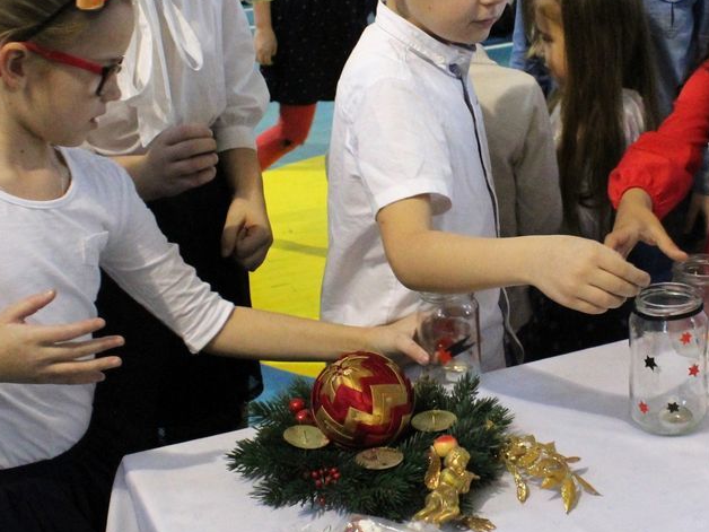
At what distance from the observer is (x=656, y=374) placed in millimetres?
1529

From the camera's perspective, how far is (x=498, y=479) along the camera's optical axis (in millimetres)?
1442

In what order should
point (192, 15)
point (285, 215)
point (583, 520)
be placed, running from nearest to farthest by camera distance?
1. point (583, 520)
2. point (192, 15)
3. point (285, 215)

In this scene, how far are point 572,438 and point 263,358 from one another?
1.53 ft

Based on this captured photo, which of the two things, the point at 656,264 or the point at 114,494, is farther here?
the point at 656,264

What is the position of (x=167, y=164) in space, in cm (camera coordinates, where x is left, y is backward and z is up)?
(30, -200, 17)

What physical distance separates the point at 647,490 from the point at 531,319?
0.92m

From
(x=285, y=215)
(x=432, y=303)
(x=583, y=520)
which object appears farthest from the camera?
(x=285, y=215)

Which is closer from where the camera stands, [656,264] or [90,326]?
[90,326]

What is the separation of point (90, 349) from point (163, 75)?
702 mm

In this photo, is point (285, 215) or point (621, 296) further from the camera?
point (285, 215)

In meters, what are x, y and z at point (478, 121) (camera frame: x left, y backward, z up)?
(-0.20, -1.89, 0.23)

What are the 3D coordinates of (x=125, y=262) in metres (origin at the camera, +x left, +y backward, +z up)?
(0.32, -1.75, 0.01)

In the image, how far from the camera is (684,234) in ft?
8.17

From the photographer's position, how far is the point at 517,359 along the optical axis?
2120mm

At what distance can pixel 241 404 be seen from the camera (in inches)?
93.1

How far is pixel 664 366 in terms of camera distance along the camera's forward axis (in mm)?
1524

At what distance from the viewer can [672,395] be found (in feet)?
5.02

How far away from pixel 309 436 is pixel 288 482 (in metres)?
0.06

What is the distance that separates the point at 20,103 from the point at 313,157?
438 cm

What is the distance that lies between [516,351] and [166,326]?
606 millimetres

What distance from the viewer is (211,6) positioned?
7.07 feet

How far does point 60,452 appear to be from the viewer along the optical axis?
66.6 inches
